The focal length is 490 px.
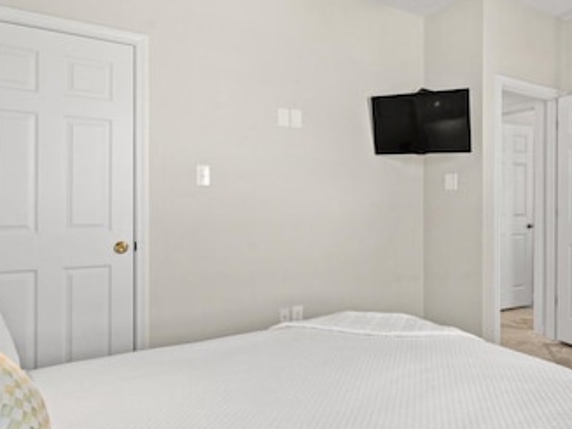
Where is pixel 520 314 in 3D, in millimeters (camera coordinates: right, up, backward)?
(2491, -1061, -4859)

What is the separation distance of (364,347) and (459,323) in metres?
1.83

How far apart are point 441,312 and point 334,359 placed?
2.09 meters

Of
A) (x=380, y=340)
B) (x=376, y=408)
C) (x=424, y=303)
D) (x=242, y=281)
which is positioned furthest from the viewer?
(x=424, y=303)

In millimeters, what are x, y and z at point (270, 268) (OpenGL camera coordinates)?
(-76, -346, -3193)

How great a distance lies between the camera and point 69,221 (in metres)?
2.69

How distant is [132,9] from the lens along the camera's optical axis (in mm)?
2805

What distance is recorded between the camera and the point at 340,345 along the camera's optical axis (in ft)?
6.27

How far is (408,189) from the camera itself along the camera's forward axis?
3.69 meters

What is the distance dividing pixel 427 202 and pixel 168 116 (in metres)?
1.98

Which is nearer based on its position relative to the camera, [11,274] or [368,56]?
[11,274]

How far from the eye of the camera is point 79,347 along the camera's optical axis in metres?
2.73

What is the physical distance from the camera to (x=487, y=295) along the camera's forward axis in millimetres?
3225

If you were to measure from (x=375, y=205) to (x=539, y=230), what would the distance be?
1537 mm

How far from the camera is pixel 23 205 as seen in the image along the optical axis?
8.54ft

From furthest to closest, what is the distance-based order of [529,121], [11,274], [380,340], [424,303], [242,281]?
[529,121], [424,303], [242,281], [11,274], [380,340]

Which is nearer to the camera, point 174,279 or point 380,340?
point 380,340

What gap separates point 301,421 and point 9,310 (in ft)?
6.08

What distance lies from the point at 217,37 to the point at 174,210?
1059mm

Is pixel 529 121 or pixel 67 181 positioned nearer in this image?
pixel 67 181

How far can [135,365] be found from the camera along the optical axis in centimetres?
185

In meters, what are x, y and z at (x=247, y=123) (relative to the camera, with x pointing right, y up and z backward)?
(-0.21, 0.56, -3.11)

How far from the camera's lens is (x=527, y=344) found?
3.81m
